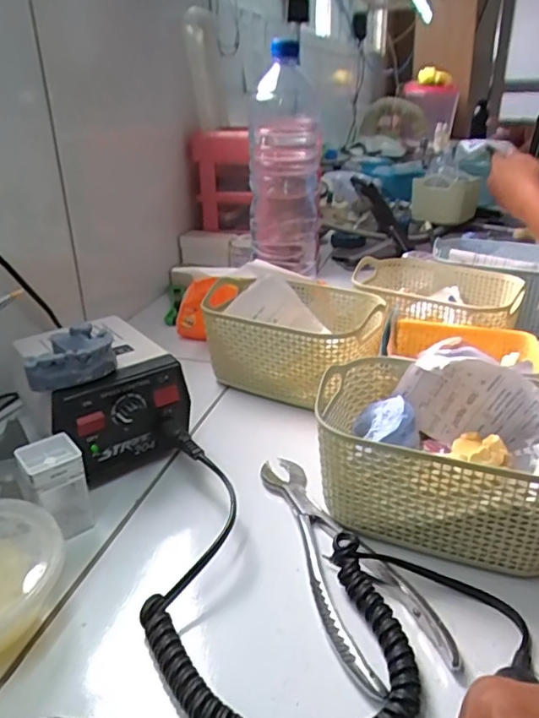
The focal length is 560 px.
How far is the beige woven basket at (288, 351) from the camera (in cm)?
55.7
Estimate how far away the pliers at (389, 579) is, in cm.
35.7
